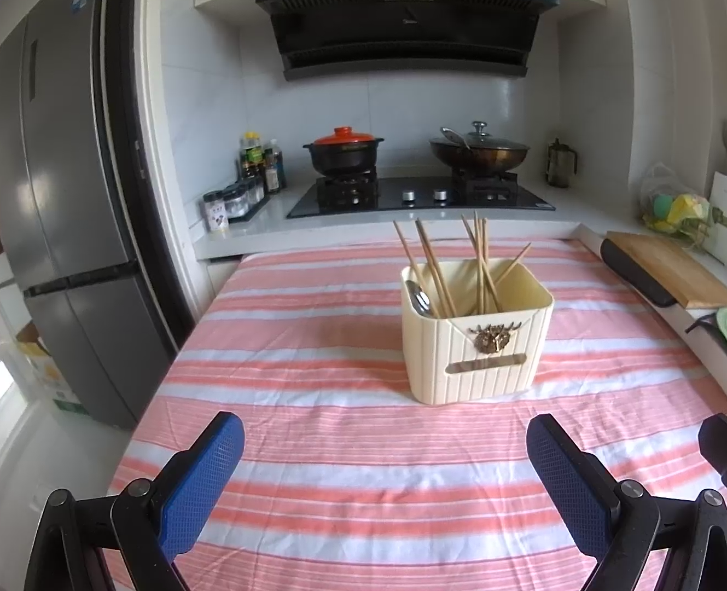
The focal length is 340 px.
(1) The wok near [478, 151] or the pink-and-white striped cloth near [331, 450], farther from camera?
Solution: wok
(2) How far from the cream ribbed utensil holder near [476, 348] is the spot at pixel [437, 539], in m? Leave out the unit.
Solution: 0.19
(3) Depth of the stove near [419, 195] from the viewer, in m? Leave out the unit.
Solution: 0.95
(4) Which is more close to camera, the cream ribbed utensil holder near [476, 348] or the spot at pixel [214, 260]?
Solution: cream ribbed utensil holder near [476, 348]
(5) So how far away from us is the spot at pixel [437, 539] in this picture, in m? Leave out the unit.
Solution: 0.23
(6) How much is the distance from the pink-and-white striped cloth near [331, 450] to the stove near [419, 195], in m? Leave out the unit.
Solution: 0.80
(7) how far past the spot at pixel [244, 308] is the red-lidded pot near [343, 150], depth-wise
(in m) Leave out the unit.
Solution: 0.31
